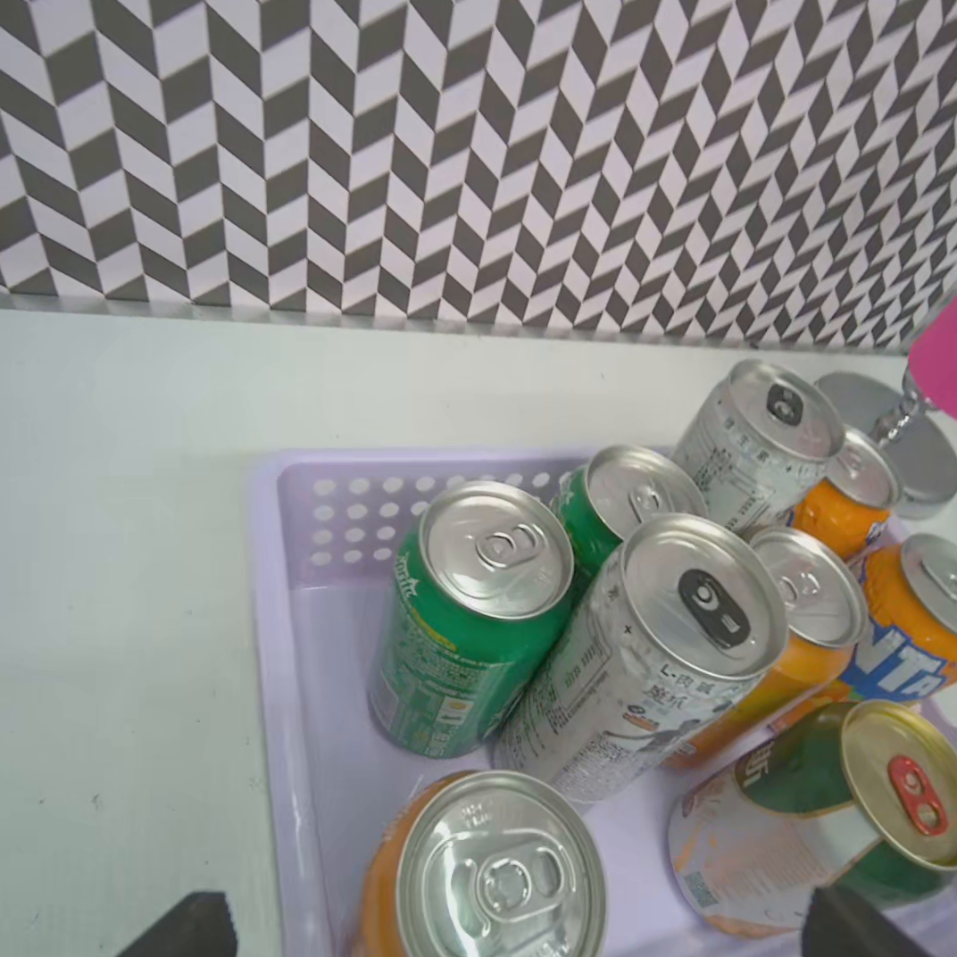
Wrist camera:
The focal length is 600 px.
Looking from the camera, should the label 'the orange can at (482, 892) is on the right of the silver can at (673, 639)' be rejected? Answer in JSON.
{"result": "yes"}

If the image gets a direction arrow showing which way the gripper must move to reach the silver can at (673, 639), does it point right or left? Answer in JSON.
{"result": "right"}

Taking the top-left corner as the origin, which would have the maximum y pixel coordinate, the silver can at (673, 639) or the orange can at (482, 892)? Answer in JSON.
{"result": "the orange can"}

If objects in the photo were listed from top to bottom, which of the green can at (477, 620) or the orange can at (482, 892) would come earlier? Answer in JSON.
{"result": "the green can"}

